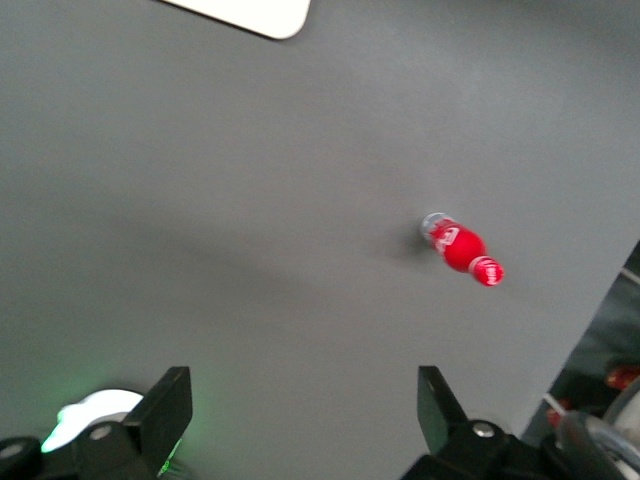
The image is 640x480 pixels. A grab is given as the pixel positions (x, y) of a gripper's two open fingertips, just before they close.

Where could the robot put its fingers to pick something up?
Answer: [[461, 280], [490, 245]]

